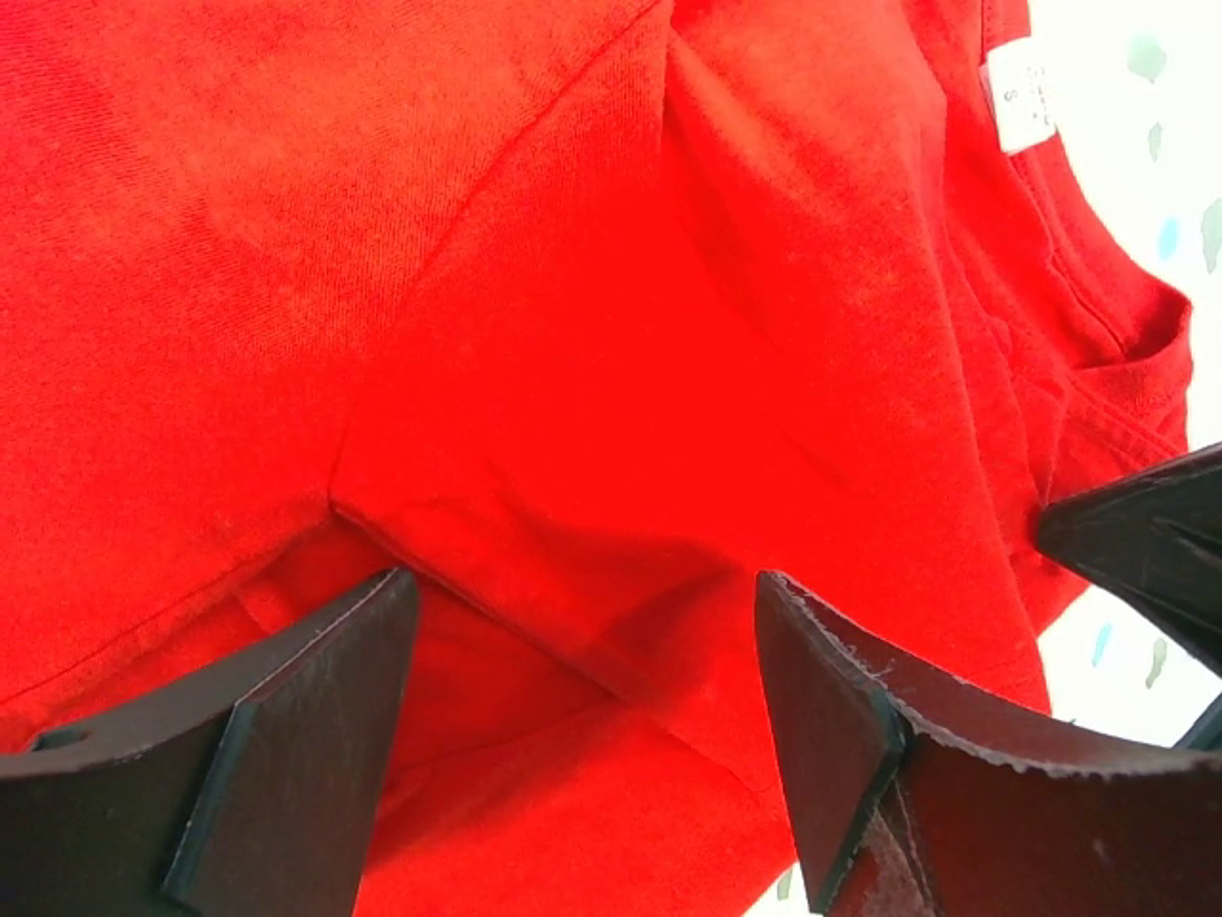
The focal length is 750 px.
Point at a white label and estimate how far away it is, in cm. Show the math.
Pixel: (1016, 77)
Edge pixels: (1006, 44), (1033, 144)
Size in the image = sqrt((1033 - 1006)**2 + (144 - 44)**2) = 104 px
Real size ~ 2.6 cm
Distance from the camera = focal length * real size / size in the image = 750 * 2.6 / 104 = 18.8 cm
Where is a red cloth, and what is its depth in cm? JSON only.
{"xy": [583, 310], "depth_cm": 14.3}
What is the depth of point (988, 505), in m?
0.159
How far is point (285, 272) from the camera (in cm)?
12.5
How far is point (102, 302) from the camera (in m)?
0.117
